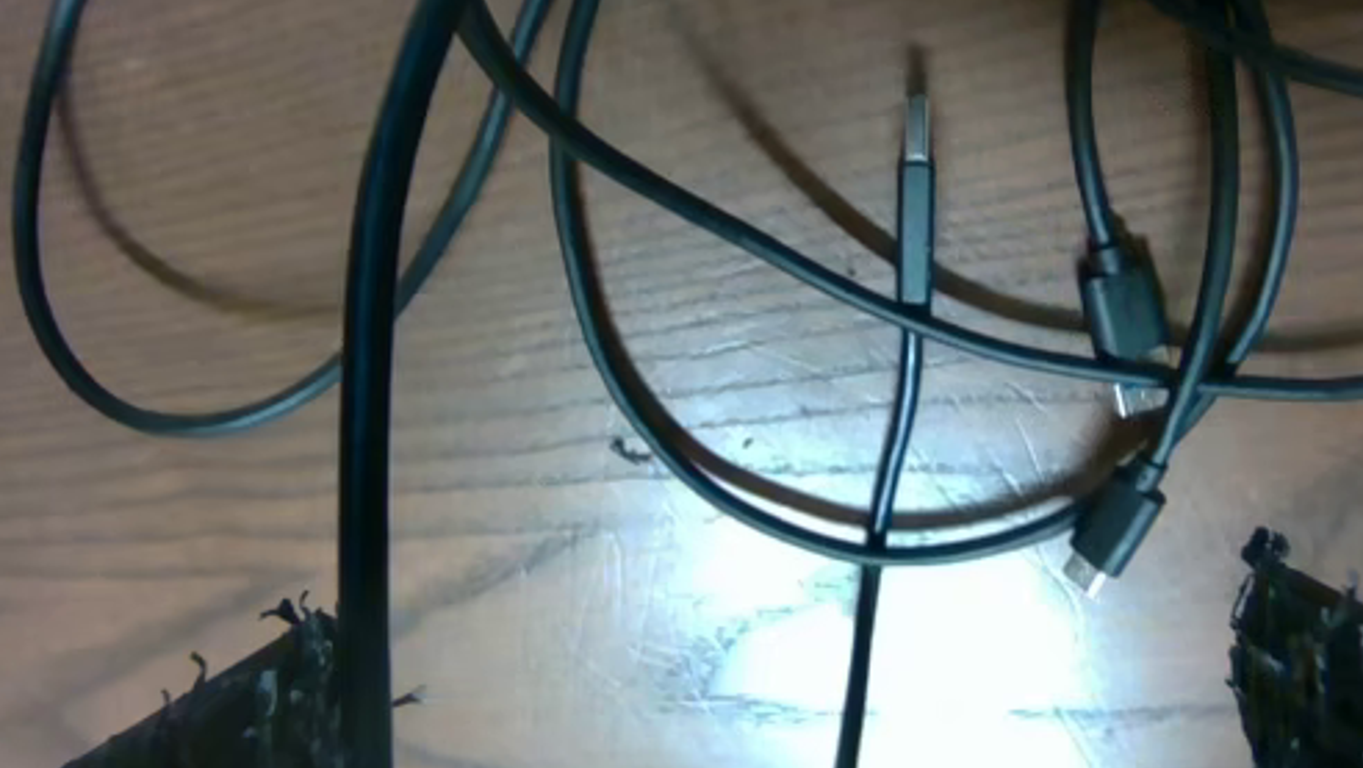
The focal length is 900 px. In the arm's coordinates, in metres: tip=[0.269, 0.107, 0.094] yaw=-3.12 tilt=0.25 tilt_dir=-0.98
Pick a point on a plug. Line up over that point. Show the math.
Plug: pixel (1123, 505)
Spot straight below the gripper: (842, 401)
Offset right in the picture ≈ 0.058 m
Offset up in the picture ≈ -0.015 m
Picture right, in the arm's axes = (cos(yaw), sin(yaw)) = (cos(-3.12), sin(-3.12)) = (-1.000, -0.022)
Picture up, in the arm's axes = (-sin(yaw), cos(yaw)) = (0.022, -1.000)
Move = offset right · picture right + offset up · picture up = 0.058 · (-1.000, -0.022) + (-0.015) · (0.022, -1.000) = (-0.058, 0.014) m
Target = tip + move = (0.269, 0.107) + (-0.058, 0.014) = (0.211, 0.121) m
Length of the move = √((-0.058)² + 0.014²) = 0.060 m
Lined up already (within 0.02 m)? 0.060 ≥ 0.02, so no
